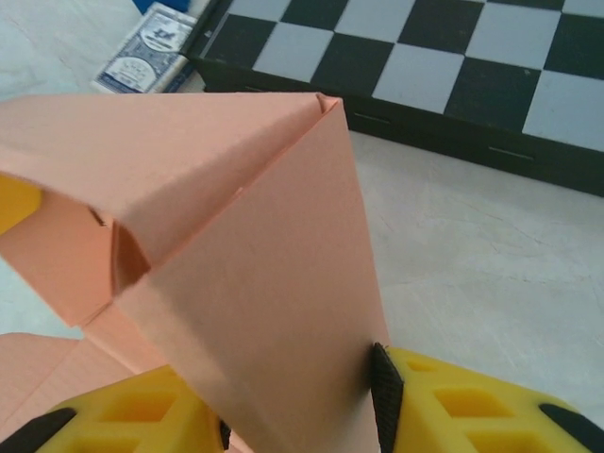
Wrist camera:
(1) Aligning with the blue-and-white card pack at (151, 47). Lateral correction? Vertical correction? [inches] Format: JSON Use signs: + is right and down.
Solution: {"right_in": -4.6, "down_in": -2.8}
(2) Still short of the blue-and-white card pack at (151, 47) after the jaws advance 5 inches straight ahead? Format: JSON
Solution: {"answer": true}
